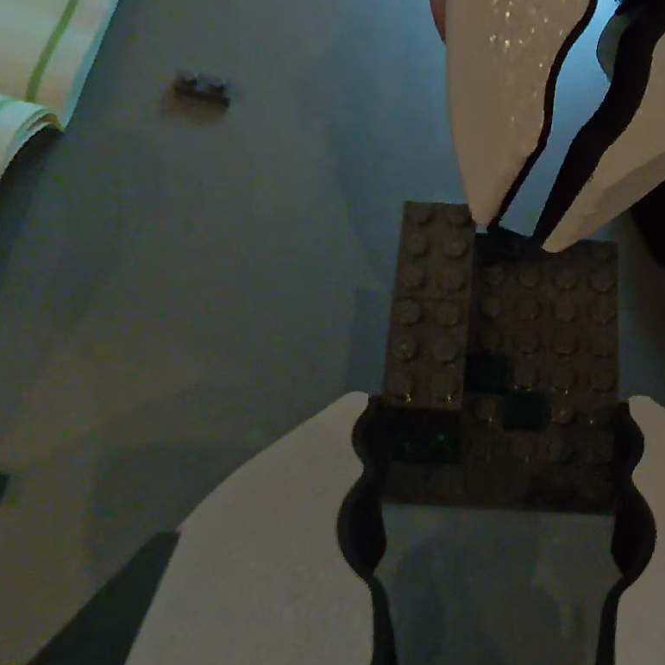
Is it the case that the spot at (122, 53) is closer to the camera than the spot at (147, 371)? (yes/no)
No

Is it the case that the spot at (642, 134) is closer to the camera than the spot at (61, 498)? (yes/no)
Yes

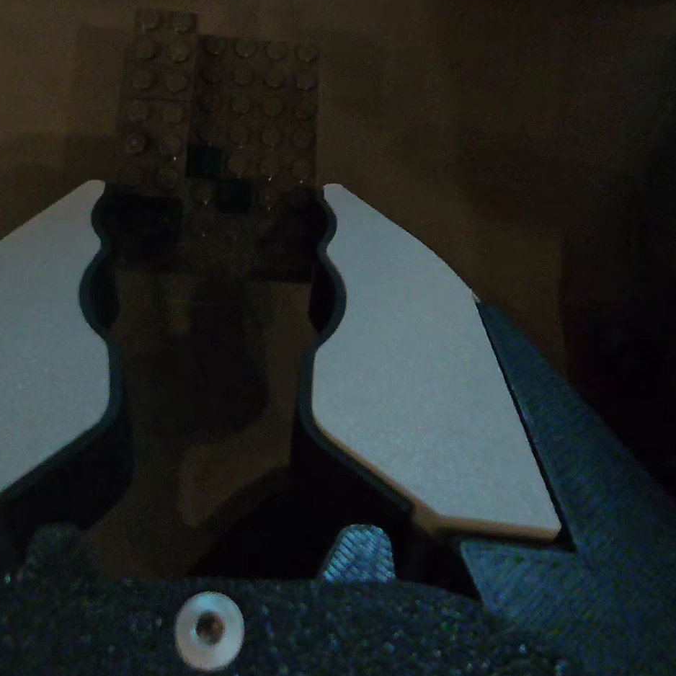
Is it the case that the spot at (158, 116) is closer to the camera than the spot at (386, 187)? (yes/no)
Yes

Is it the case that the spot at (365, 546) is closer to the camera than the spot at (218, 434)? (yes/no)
Yes

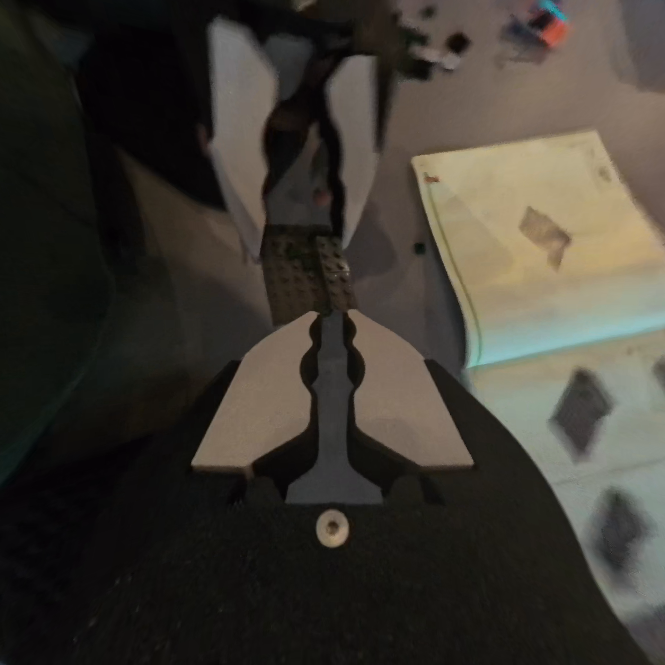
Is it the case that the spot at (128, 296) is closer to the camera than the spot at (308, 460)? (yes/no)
No

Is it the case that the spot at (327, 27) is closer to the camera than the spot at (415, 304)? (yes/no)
Yes

